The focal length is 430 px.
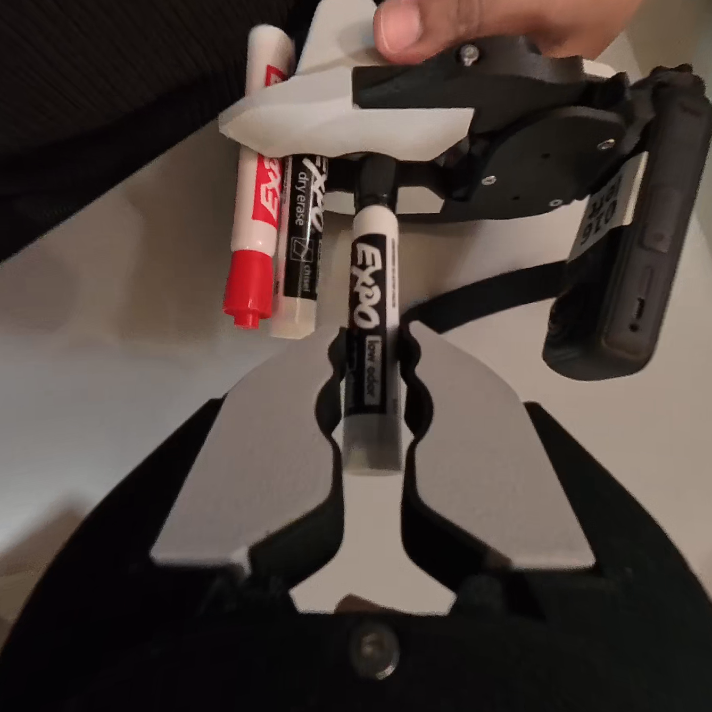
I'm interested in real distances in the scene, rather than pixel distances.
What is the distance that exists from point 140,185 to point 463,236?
173 mm

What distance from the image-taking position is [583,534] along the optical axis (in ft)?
0.219

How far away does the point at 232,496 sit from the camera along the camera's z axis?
0.075 metres

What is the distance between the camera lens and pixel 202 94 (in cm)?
22.0

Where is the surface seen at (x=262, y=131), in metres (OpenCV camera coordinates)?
(-0.033, -0.081, 0.156)

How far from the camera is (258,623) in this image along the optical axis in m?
0.053

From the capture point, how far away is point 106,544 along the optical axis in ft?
0.222

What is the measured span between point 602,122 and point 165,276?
204 millimetres

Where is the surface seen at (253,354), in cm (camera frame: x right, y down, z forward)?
(-5.6, -0.1, 23.9)

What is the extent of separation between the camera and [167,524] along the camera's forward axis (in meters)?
0.070

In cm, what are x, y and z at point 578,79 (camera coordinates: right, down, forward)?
(7.0, -8.6, 12.9)

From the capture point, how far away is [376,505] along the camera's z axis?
264mm

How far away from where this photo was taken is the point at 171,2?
0.191 metres

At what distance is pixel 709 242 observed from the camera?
0.891ft

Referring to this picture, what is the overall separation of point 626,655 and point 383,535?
0.228 metres
